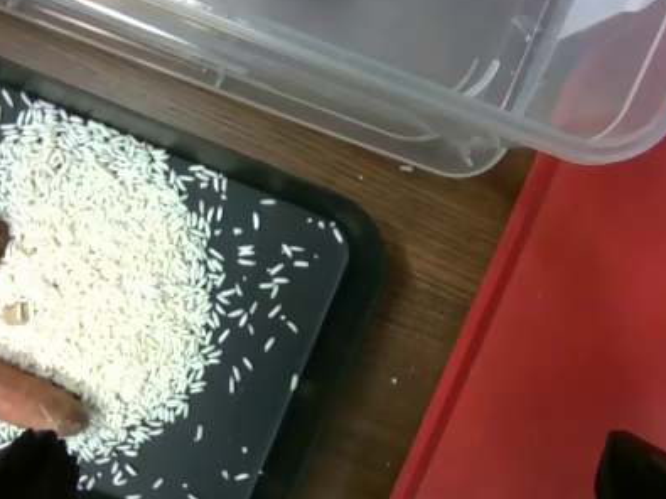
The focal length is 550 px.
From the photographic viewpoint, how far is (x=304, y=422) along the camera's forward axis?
0.23 meters

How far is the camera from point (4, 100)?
0.700ft

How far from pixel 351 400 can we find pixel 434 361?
39 millimetres

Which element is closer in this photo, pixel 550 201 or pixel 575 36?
pixel 575 36

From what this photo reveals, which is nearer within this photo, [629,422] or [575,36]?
[575,36]

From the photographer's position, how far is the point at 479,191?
0.744ft

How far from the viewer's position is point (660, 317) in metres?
0.23

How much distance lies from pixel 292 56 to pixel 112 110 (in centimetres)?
7.4

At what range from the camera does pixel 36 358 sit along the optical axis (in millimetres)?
221

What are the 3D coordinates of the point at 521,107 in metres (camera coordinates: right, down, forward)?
(0.074, -0.056, 0.215)

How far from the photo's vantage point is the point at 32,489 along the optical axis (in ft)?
0.27

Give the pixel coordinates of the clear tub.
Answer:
(472, 63)

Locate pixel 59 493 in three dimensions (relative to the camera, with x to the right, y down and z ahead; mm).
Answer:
(-46, 41, 91)

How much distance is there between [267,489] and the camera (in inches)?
9.18

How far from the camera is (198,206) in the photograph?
8.67 inches

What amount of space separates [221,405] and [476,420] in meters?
0.11

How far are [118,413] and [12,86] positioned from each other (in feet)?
0.45
